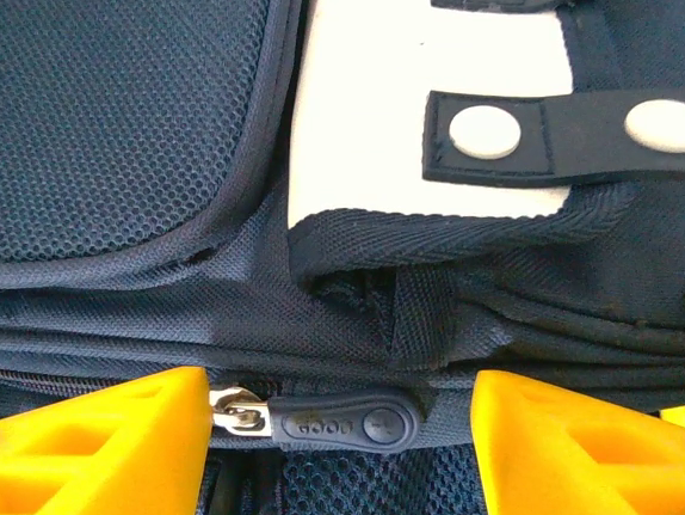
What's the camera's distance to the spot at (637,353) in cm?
The spot at (637,353) sits about 9.5 centimeters away.
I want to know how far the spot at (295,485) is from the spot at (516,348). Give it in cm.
Around 6.2 centimeters, point to point.
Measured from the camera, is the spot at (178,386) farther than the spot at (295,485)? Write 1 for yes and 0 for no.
0
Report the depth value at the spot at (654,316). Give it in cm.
The depth is 9.3 centimeters.
